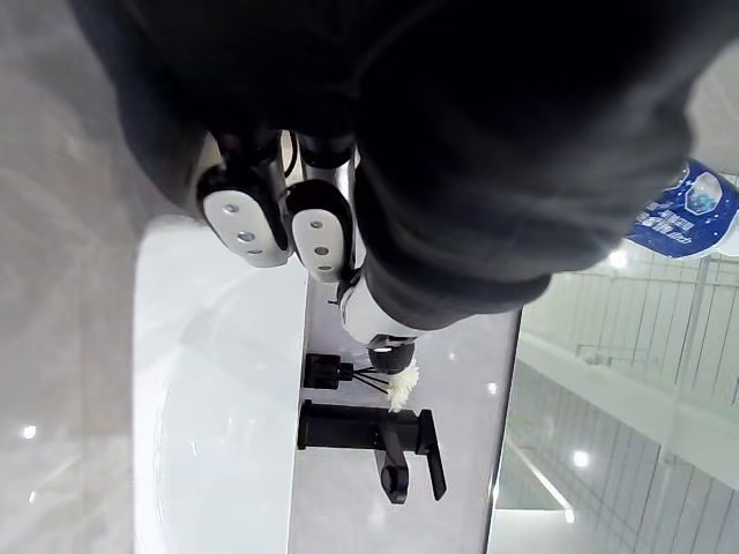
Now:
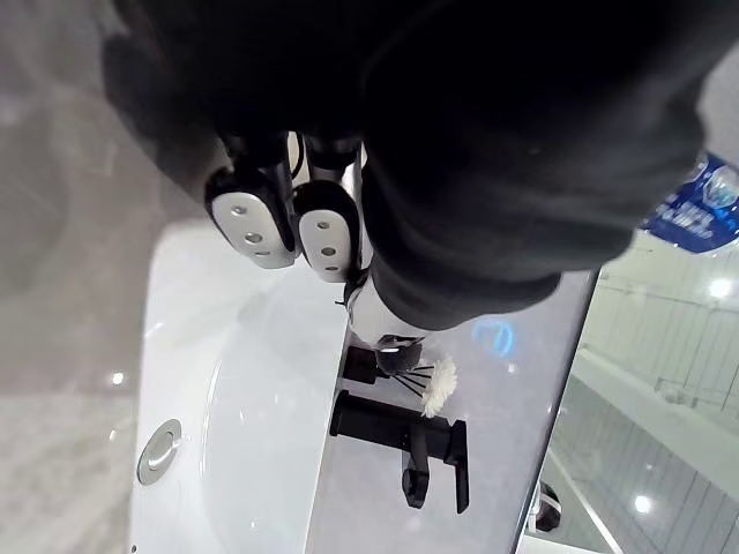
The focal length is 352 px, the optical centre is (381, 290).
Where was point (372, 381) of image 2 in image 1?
[335, 386]
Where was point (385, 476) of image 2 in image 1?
[358, 479]
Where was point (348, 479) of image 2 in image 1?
[320, 491]
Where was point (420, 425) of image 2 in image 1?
[389, 421]
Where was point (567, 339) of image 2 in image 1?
[513, 318]
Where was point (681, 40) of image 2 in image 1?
on the gripper
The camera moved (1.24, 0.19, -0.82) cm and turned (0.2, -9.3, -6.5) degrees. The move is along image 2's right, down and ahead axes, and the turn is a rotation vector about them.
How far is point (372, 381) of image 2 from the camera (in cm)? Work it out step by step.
In image 1: (335, 386)
Lens distortion: small
With the camera's turn undone = (335, 386) rotated by (-0.2, 9.3, 6.5) degrees = (382, 384)
Disparity in x = 382 - 372 = 10 px
Pixels from centre = 382 - 381 = 1 px
Depth = (focal length * move right - pixels from centre * move ahead) / disparity = (352 * 1.24 - 1 * (-0.82)) / 10 = (436.48 - (-0.82)) / 10 = 437.3 / 10 = 43.7 cm
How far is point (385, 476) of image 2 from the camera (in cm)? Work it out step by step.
In image 1: (358, 479)
Lens distortion: small
With the camera's turn undone = (358, 479) rotated by (-0.2, 9.3, 6.5) degrees = (394, 480)
Disparity in x = 394 - 385 = 9 px, too small to triangulate
Depth by eye: about 51.0 cm
